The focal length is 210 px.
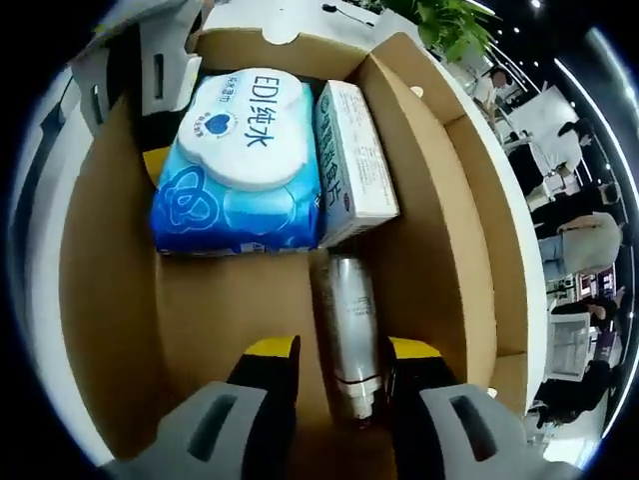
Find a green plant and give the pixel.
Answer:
(449, 15)

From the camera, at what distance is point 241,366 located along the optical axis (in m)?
0.068

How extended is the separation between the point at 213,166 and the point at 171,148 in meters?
0.036

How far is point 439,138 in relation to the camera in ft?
0.491

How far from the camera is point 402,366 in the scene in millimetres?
72

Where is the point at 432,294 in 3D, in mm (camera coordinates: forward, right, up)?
(90, 47, -24)

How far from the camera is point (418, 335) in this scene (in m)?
0.095

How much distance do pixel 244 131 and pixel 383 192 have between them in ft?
0.265

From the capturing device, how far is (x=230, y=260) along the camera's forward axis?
12.9 centimetres

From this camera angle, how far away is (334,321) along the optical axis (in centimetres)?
12.3

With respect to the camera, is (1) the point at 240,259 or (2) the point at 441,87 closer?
(1) the point at 240,259

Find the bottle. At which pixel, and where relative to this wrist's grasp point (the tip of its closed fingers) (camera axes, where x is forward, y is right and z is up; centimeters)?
(347, 320), offset (-0.8, -0.3, 1.0)

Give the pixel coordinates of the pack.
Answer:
[235,170]

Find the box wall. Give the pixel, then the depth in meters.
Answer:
[444, 210], 0.086 meters

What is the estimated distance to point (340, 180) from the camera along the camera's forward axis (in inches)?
4.35

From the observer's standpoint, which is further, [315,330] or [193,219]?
[315,330]

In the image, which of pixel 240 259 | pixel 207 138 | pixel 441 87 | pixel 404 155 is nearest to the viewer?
pixel 207 138

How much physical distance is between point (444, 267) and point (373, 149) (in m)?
0.078

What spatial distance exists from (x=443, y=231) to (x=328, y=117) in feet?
0.338

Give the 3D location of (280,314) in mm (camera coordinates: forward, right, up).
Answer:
(133, -36, -47)

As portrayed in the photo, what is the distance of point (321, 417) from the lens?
12.1cm
